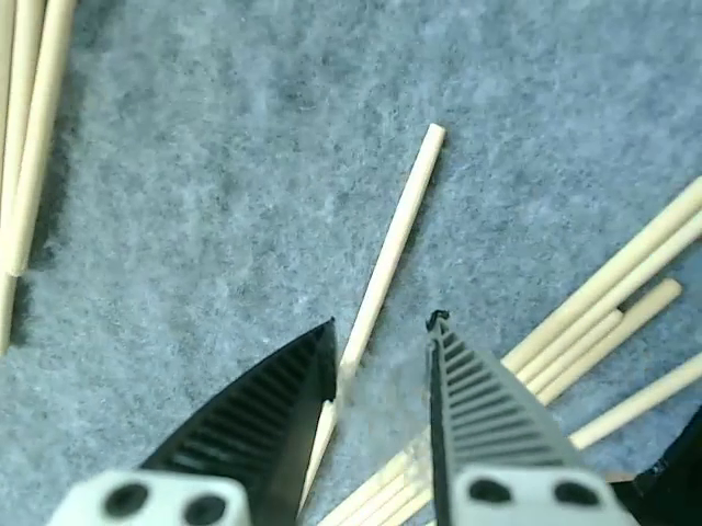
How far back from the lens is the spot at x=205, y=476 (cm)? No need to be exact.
8 cm.
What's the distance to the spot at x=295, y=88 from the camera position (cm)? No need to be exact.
13 cm.
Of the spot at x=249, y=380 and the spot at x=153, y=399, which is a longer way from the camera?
The spot at x=153, y=399.
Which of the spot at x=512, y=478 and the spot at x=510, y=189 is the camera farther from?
The spot at x=510, y=189.
